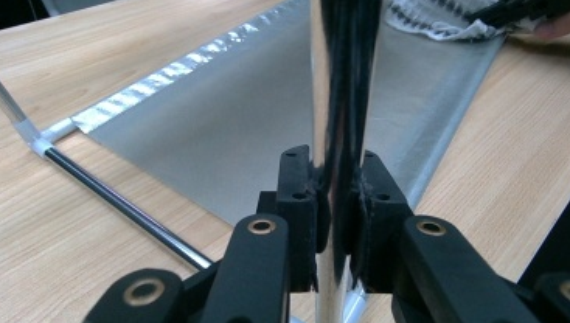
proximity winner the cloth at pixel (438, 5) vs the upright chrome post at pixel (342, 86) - The upright chrome post.
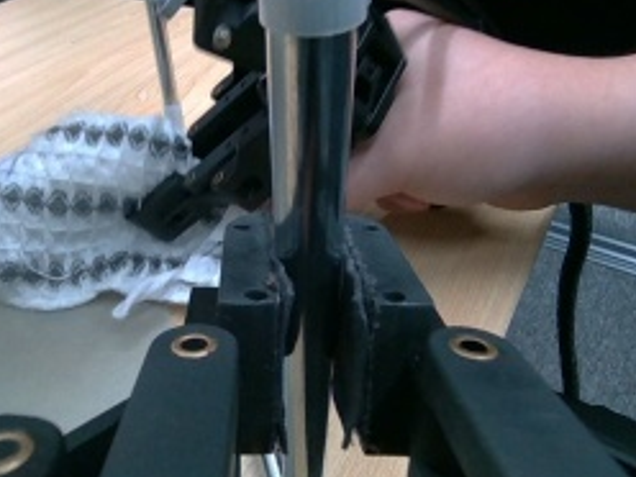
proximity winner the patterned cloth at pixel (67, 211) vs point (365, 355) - Point (365, 355).
